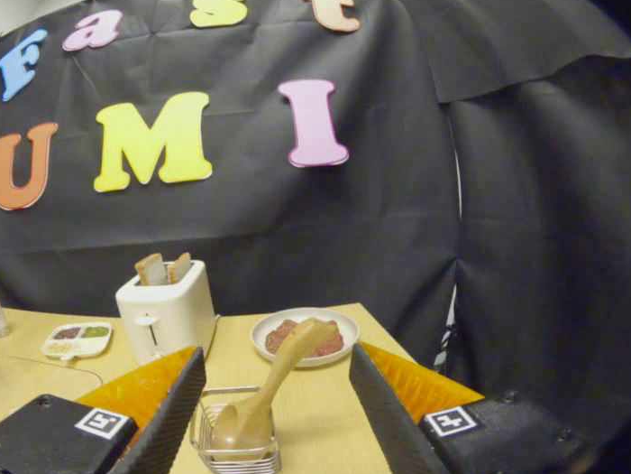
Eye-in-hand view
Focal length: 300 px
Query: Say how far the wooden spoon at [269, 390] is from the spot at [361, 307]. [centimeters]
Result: Roughly 47.7 centimeters in a straight line.
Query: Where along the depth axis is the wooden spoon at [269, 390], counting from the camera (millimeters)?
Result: Roughly 235 millimeters from the viewpoint.
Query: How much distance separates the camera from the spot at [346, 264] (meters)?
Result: Somewhere near 0.845 meters.
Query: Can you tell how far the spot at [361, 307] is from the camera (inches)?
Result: It's 27.0 inches away.
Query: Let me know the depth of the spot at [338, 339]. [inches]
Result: The depth is 20.0 inches.
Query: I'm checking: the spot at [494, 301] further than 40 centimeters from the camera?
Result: Yes
